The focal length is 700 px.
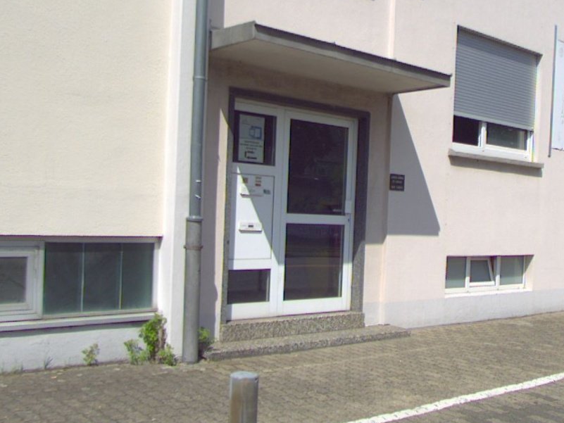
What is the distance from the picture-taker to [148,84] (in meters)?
5.92

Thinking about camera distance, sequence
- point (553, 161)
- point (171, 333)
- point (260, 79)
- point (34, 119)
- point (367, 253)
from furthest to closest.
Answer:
point (553, 161), point (367, 253), point (260, 79), point (171, 333), point (34, 119)

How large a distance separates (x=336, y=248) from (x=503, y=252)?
262cm

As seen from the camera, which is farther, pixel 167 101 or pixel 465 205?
pixel 465 205

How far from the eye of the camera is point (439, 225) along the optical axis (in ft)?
27.4

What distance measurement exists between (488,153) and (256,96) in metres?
3.83

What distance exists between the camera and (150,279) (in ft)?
20.1

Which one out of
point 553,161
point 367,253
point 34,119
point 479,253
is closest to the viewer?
point 34,119

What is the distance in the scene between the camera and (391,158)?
308 inches

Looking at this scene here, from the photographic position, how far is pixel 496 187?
9.07 m

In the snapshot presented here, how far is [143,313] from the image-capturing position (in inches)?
235

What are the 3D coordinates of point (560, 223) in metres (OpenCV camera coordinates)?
(4.09, 0.17, 10.10)

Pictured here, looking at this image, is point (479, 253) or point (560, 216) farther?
point (560, 216)

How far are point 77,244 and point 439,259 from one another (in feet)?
14.7

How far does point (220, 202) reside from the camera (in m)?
6.45

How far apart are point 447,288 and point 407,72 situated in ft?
10.1

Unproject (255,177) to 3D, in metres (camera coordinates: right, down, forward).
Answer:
(-0.24, -0.32, 6.84)

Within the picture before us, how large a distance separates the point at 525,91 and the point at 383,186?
313cm

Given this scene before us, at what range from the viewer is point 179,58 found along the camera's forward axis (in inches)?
234

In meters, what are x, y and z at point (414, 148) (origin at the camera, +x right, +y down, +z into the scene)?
(1.53, -0.70, 8.02)

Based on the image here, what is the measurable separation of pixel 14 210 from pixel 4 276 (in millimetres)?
531

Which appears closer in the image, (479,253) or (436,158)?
(436,158)

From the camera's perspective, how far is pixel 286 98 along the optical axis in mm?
6851
